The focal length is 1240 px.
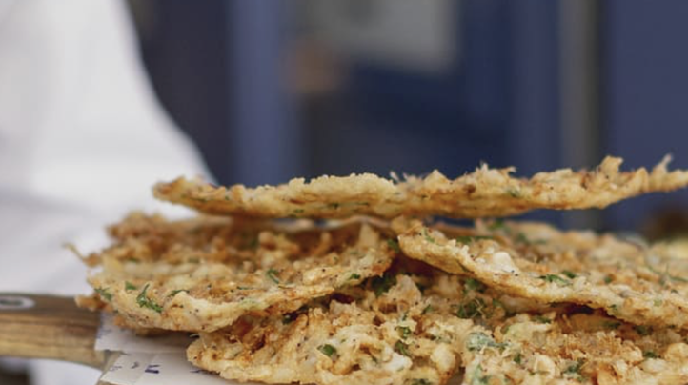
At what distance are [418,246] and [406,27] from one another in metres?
1.89

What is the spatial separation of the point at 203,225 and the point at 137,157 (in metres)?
0.52

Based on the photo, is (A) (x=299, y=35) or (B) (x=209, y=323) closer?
(B) (x=209, y=323)

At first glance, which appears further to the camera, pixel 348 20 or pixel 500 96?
pixel 348 20

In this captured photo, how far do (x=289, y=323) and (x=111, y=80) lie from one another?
0.74 m

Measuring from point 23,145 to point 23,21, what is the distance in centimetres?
14

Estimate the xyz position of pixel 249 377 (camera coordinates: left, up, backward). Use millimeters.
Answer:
(59, -116, -773)

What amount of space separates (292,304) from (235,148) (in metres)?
1.62

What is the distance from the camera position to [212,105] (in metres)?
2.42

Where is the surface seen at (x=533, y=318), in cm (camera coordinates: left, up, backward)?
(-12, -8, -80)

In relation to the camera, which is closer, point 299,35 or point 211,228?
point 211,228

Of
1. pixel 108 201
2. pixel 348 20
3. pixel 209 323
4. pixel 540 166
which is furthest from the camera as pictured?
pixel 348 20

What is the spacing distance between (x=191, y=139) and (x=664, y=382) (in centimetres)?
182

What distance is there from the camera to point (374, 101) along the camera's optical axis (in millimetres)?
2761

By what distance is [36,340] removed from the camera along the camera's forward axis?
0.92m

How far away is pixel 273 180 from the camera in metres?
2.39

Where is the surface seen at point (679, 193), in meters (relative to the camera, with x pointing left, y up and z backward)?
(-0.44, 0.00, -1.60)

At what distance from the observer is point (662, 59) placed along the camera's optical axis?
161 centimetres

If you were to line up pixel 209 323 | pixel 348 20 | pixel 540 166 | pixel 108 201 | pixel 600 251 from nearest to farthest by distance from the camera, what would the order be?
pixel 209 323, pixel 600 251, pixel 108 201, pixel 540 166, pixel 348 20

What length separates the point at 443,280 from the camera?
84cm

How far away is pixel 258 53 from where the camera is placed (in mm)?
2353

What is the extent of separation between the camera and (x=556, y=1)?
1.88 m

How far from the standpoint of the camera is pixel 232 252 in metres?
0.91
